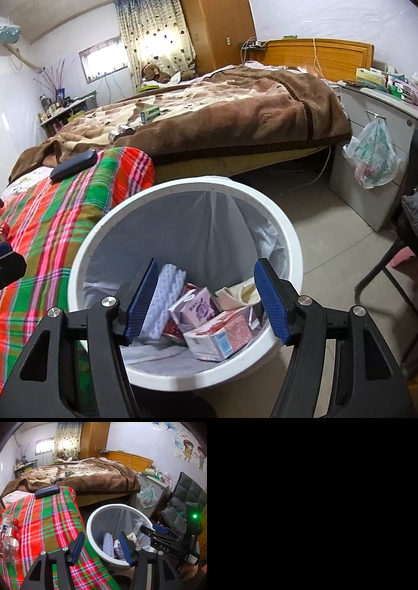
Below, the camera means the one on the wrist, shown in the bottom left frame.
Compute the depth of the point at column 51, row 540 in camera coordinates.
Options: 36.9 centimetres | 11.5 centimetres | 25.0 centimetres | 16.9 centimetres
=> 16.9 centimetres
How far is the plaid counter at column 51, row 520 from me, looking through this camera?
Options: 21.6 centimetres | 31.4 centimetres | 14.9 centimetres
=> 21.6 centimetres
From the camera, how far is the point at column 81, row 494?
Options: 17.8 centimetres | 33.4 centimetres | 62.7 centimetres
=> 62.7 centimetres
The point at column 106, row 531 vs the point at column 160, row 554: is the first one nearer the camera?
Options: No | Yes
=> No
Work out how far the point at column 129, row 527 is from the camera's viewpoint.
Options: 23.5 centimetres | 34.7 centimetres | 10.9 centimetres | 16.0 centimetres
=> 34.7 centimetres
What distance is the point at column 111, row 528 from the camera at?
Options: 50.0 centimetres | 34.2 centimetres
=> 34.2 centimetres
